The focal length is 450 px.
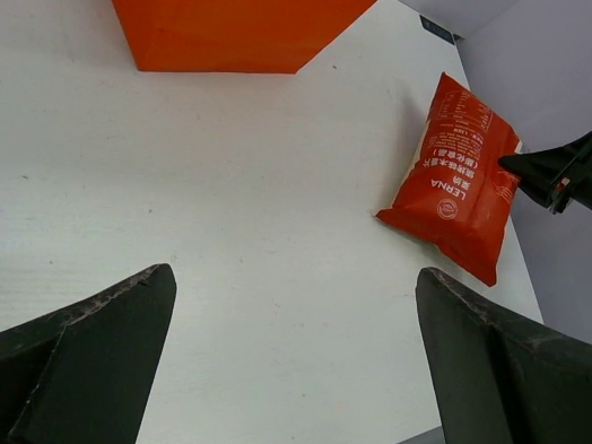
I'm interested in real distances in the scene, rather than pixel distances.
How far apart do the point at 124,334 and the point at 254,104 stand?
420 millimetres

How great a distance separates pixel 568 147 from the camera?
562 mm

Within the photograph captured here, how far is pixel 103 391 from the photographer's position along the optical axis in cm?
10.2

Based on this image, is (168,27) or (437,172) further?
(437,172)

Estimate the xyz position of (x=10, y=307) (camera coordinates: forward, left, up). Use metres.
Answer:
(0.302, 0.192, -0.058)

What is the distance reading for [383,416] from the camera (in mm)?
463

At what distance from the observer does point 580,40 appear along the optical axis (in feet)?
2.542

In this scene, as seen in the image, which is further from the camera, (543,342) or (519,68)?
(519,68)

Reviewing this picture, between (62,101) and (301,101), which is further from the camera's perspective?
(301,101)

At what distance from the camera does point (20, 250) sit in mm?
317

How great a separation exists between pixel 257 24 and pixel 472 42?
2.273 ft

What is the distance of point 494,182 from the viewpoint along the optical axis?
59.3 cm

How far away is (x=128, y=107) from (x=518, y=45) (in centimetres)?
78.7

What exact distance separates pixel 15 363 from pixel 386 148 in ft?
1.961

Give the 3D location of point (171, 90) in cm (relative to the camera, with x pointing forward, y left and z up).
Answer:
(44.0, 12.3, 12.9)

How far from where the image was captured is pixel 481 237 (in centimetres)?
55.2

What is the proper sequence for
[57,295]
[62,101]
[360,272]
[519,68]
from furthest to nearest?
1. [519,68]
2. [360,272]
3. [62,101]
4. [57,295]

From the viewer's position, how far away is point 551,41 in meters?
0.813

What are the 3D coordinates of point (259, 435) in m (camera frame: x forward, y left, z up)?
(0.375, 0.031, -0.182)

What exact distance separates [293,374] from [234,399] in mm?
65

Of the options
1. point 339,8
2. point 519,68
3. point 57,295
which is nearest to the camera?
point 57,295

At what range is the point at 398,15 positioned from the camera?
0.792 m

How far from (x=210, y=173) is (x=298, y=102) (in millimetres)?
174
